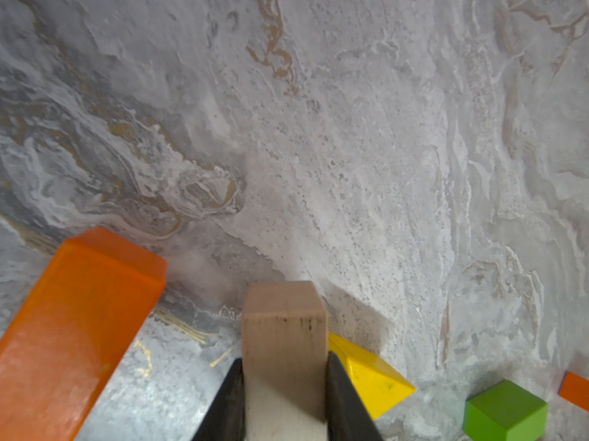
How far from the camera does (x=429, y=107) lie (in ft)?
0.499

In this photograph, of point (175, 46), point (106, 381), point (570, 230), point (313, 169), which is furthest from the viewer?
point (570, 230)

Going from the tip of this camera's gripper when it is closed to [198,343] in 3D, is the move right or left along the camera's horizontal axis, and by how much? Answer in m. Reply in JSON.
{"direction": "left", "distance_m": 0.040}

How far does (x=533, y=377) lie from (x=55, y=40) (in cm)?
42.3

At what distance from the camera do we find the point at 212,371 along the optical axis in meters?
0.114

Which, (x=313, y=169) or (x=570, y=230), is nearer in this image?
(x=313, y=169)

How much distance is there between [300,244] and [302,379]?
0.192ft

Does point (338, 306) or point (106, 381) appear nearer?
point (106, 381)

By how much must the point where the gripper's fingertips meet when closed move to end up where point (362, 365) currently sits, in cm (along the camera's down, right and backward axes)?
(1.2, 3.5, -2.2)

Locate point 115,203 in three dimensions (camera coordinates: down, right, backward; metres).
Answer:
(-0.006, -0.068, -0.091)

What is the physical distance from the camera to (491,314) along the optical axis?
0.211 meters

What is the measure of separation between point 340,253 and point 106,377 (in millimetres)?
109

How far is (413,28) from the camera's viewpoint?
0.460 ft

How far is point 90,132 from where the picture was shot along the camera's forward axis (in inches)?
3.36

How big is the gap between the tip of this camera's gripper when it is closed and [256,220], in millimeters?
58

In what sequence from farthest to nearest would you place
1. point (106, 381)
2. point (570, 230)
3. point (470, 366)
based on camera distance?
point (570, 230) > point (470, 366) > point (106, 381)

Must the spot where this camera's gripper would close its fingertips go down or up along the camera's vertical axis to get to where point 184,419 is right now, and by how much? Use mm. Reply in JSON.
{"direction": "down", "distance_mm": 34}

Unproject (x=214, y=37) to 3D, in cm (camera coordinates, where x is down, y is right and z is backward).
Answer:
(-6.9, -3.2, -9.9)

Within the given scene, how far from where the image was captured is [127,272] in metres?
0.073

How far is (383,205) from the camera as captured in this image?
5.77 inches

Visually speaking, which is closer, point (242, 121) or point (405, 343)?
point (242, 121)

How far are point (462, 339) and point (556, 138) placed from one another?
17.6cm

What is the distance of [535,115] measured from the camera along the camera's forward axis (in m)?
0.201

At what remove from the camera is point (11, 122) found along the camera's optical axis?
7.6 centimetres

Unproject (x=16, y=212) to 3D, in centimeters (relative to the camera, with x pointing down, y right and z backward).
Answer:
(-0.3, -9.4, -7.9)

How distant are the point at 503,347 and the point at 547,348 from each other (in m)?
0.084
